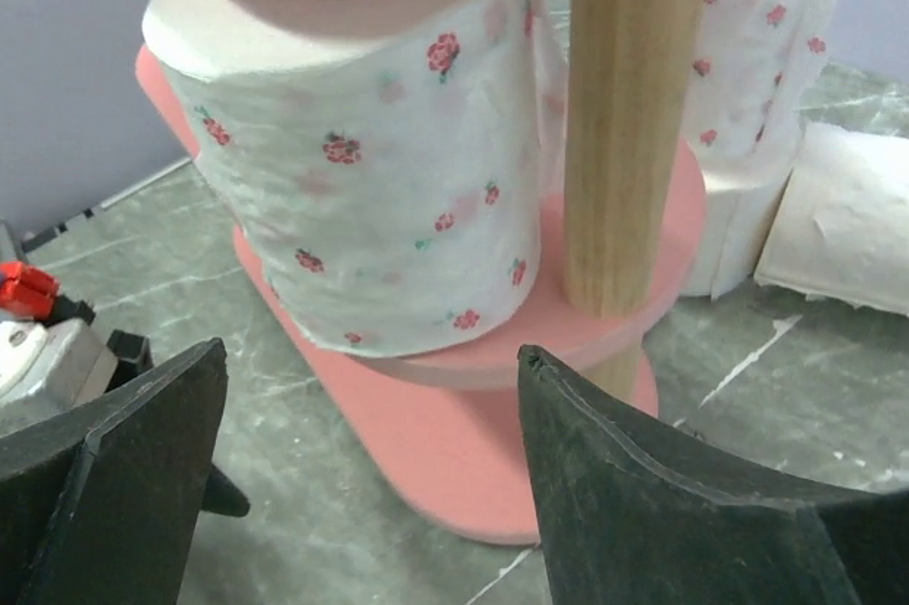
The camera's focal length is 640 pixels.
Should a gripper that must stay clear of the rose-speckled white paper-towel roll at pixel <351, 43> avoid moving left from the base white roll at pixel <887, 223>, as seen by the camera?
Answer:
yes
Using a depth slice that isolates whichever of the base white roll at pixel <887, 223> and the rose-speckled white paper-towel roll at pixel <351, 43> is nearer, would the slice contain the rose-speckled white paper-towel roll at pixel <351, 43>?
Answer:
yes
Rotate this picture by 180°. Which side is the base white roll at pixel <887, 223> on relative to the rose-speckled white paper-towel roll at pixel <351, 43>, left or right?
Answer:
left
